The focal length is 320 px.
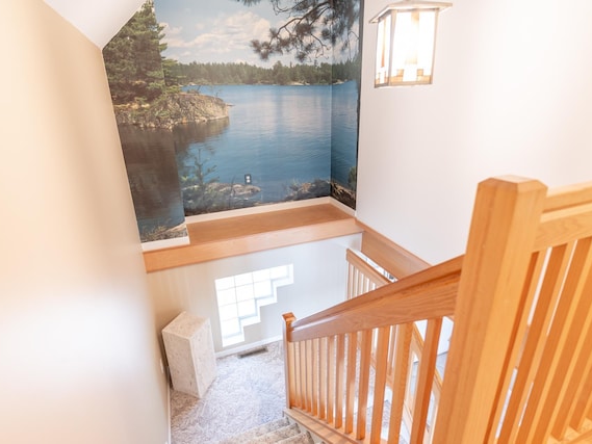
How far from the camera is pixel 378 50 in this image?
1.60 metres

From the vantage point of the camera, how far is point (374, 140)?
322 centimetres

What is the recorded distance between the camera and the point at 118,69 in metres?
2.33

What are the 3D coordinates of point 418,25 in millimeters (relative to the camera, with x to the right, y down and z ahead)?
(551, -884, 1424)

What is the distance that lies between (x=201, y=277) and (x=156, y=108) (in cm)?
177

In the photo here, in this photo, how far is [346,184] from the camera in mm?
3917

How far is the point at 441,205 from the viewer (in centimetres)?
252

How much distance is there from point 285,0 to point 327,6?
1.61 ft

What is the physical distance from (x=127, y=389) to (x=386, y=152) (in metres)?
2.73

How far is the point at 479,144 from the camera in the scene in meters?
2.14

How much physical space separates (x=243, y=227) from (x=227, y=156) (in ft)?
2.82

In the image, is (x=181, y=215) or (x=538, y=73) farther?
(x=181, y=215)

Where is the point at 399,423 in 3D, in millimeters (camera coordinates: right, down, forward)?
(316, 620, 973)

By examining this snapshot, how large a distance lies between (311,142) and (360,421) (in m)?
3.32

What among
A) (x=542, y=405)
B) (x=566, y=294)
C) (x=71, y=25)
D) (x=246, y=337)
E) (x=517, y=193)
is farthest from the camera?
(x=246, y=337)

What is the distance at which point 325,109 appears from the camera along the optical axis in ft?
13.1

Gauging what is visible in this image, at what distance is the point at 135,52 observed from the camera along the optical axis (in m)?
2.35

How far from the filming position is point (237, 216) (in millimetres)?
4016

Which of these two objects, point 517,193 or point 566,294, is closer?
point 517,193

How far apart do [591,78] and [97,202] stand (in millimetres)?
2413

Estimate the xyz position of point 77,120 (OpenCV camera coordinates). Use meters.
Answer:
(-0.90, -0.42, 1.29)

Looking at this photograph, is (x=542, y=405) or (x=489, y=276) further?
(x=542, y=405)

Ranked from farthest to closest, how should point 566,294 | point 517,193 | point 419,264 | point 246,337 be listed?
1. point 246,337
2. point 419,264
3. point 566,294
4. point 517,193
